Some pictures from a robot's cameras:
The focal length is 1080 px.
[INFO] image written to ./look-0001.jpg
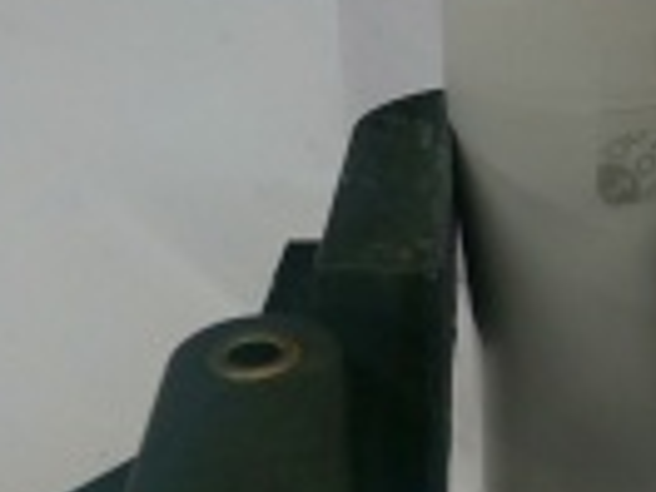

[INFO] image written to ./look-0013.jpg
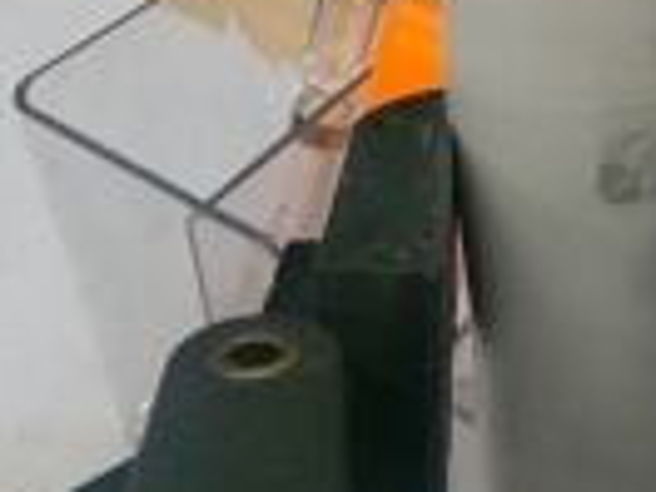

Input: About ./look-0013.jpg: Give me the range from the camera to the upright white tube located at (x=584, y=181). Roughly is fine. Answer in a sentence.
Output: That's 0.09 meters.
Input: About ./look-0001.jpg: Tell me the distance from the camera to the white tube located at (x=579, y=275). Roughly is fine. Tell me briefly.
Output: 0.09 meters.
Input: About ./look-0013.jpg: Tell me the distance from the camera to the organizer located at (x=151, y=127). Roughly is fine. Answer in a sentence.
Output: The organizer located at (x=151, y=127) sits about 0.22 meters away.
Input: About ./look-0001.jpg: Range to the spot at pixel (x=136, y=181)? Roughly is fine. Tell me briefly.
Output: About 0.30 meters.
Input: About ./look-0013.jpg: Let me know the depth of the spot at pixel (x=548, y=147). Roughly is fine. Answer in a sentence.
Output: I'd estimate 0.09 meters.
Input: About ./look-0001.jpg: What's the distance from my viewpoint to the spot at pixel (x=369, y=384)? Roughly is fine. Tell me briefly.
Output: About 0.08 meters from the camera.
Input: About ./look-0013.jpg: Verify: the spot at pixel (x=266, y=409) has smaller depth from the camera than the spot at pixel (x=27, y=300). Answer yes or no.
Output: yes
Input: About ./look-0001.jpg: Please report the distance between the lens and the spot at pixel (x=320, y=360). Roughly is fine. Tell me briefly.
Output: About 0.07 meters.
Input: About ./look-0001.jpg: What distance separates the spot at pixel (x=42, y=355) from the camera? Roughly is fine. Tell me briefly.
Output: Estimated at 0.26 meters.
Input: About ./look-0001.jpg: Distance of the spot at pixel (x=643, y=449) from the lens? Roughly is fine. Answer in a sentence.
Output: That's 0.10 meters.
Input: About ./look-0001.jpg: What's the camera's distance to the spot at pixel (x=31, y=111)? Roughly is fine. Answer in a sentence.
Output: The depth is 0.32 meters.
